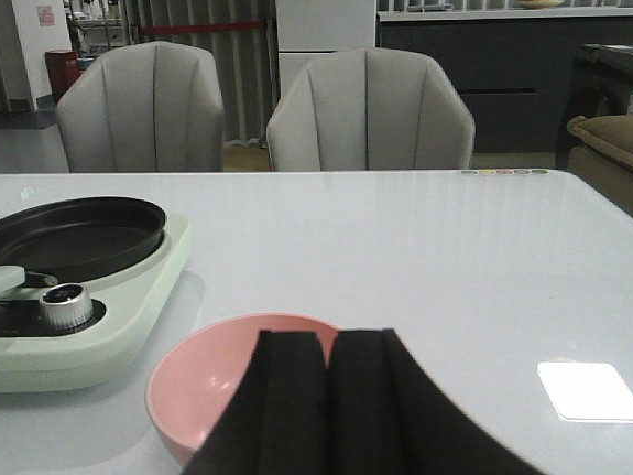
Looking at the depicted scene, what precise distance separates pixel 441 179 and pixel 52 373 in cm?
64.7

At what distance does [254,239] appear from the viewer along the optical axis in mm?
663

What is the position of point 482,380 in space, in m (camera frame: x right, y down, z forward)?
(0.126, 0.108, 0.416)

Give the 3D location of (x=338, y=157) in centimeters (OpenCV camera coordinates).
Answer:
(5.4, -19.8, 133.0)

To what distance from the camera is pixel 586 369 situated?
16.73 inches

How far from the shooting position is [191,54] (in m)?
1.55

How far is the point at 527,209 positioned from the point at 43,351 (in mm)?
606

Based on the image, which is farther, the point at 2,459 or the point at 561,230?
the point at 561,230

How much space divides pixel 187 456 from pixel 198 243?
1.290 feet

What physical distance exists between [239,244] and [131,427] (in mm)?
301

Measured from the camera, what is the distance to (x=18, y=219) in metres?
0.53

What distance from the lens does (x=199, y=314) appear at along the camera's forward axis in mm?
511

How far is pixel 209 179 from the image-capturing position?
2.896 ft

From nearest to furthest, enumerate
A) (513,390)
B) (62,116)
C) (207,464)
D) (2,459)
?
(207,464), (2,459), (513,390), (62,116)

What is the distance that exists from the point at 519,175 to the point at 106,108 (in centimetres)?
119.6

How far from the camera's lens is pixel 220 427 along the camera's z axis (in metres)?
0.08

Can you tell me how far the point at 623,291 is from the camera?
530 mm

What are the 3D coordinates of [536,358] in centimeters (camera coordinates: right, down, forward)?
(17.6, 9.7, 43.8)

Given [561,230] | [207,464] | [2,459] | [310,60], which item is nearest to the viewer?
[207,464]

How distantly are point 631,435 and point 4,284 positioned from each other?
430 millimetres

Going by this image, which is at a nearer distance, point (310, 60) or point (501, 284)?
point (501, 284)

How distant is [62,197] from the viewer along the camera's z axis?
32.01 inches

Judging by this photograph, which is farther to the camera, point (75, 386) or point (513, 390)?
point (513, 390)
